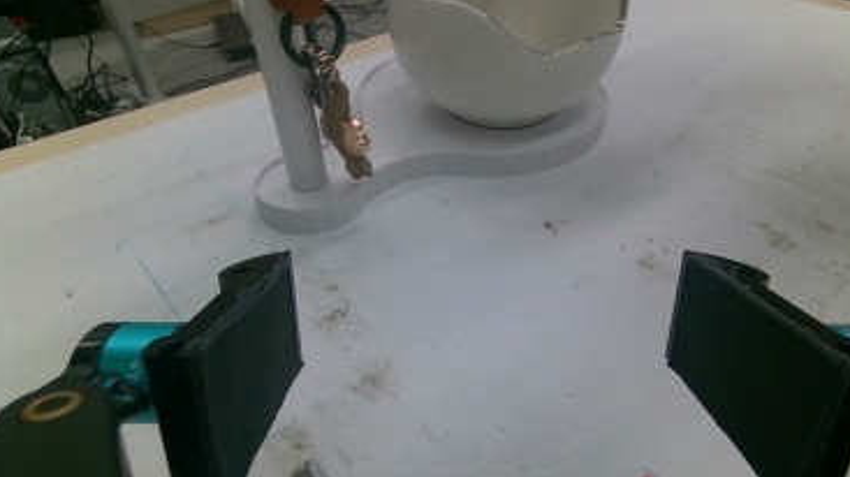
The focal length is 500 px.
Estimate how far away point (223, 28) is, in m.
2.017
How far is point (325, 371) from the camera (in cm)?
20.0
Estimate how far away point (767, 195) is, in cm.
28.3
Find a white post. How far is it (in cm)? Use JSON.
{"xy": [286, 77], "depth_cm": 22.7}
